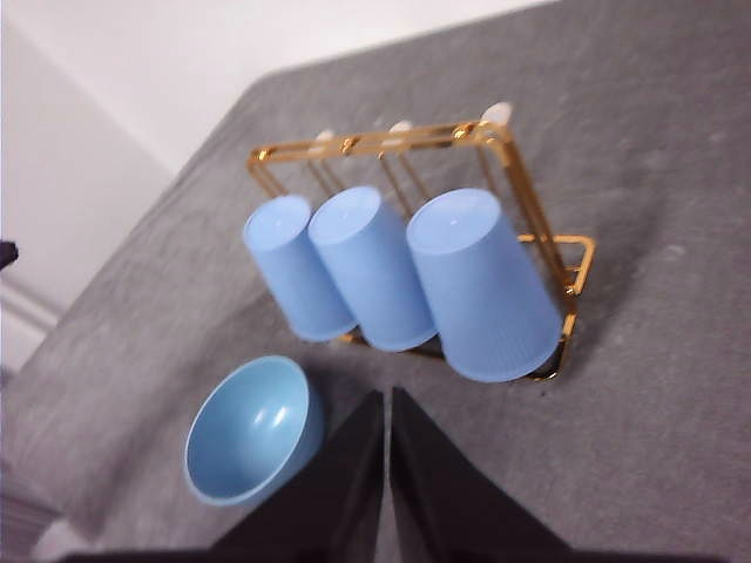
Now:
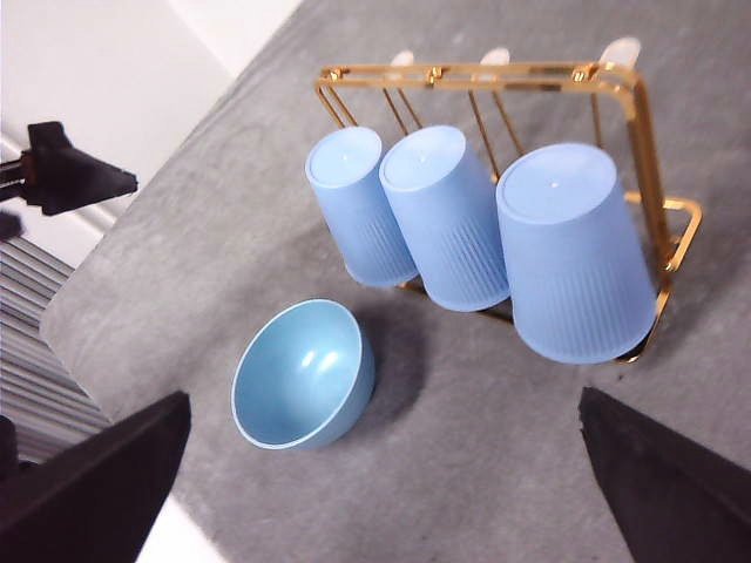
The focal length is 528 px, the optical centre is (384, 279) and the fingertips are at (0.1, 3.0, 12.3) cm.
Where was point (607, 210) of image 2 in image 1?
[496, 237]
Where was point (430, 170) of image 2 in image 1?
[351, 223]
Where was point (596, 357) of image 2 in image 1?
[515, 372]
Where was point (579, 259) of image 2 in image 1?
[481, 282]
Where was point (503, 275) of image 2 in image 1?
[429, 312]
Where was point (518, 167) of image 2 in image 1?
[423, 211]
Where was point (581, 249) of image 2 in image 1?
[481, 272]
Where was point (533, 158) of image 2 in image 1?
[435, 203]
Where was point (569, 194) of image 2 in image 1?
[465, 228]
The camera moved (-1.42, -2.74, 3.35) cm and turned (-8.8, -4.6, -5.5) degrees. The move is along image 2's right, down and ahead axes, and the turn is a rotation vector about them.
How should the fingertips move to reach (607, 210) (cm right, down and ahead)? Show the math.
In image 1: (496, 237)
Lens distortion: small
Without the rotation = (496, 237) rotated by (8.8, 4.6, 5.5) degrees = (552, 166)
Shift in x = 552 - 607 = -55 px
Pixels from centre = 552 - 384 = 168 px
Depth = (focal length * move right - pixels from centre * move ahead) / shift = (528 * (-1.42) - 168 * 3.35) / (-55) = (-749.76 - 562.8) / (-55) = -1312.56 / (-55) = 23.9 cm
Right of the camera = (x - centre x) * depth / focal length = (607 - 384) * 23.9 / 528 = 10.1 cm
Down from the camera = (y - centre y) * depth / focal length = (210 - 279) * 23.9 / 528 = -3.1 cm
Offset = (right, down, depth) - fingertips = (10.1, -3.1, 23.9) - (0.1, 3.0, 12.3) = (10.0, -6.1, 11.6) cm
Between the fingers? no
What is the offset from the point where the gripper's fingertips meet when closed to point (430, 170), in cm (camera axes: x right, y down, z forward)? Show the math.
In image 1: (351, 223)
Lens distortion: small
Without the rotation = (351, 223) rotated by (8.8, 4.6, 5.5) degrees = (403, 138)
Shift in y = 138 - 170 = -32 px
Pixels from centre = 138 - 279 = -141 px
Depth = (focal length * move down - pixels from centre * move ahead) / shift = (528 * (-2.74) - (-141) * 3.35) / (-32) = (-1446.72 - (-472.35)) / (-32) = -974.37 / (-32) = 30.4 cm
Right of the camera = (x - centre x) * depth / focal length = (430 - 384) * 30.4 / 528 = 2.6 cm
Down from the camera = (y - centre y) * depth / focal length = (170 - 279) * 30.4 / 528 = -6.3 cm
Offset = (right, down, depth) - fingertips = (2.6, -6.3, 30.4) - (0.1, 3.0, 12.3) = (2.5, -9.3, 18.1) cm
Between the fingers? no
